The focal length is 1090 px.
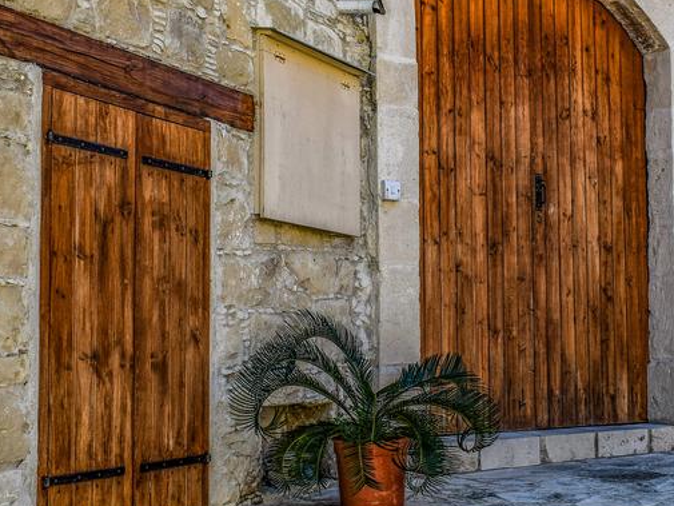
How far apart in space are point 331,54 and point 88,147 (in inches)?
62.5

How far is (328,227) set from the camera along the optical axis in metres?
5.01

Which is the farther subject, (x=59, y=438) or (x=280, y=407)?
(x=280, y=407)

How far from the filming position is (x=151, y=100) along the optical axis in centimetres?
416

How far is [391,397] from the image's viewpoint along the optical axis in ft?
14.2

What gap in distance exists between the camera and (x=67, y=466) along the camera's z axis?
373 centimetres

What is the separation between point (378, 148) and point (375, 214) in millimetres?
322

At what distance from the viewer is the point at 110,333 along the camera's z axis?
3.90 metres

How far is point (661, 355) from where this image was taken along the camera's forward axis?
6.37 m

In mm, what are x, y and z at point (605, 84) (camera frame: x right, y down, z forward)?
(1601, -1003, 6488)

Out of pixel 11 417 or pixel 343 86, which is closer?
pixel 11 417

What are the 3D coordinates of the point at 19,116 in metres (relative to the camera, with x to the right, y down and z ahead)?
(-1.04, -0.45, 3.62)

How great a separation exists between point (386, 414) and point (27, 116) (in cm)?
175

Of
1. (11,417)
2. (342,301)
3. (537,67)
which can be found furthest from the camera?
(537,67)

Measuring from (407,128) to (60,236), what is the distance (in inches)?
88.0

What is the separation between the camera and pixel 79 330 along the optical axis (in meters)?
3.79

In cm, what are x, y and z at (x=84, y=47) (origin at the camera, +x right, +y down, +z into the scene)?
(-89, -72, 390)

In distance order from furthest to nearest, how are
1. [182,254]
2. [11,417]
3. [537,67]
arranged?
[537,67] → [182,254] → [11,417]

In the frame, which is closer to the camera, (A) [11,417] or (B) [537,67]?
(A) [11,417]

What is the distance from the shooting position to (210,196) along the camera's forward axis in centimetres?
442

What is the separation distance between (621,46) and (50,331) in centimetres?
425

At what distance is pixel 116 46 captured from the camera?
4028mm

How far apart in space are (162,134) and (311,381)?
1135mm
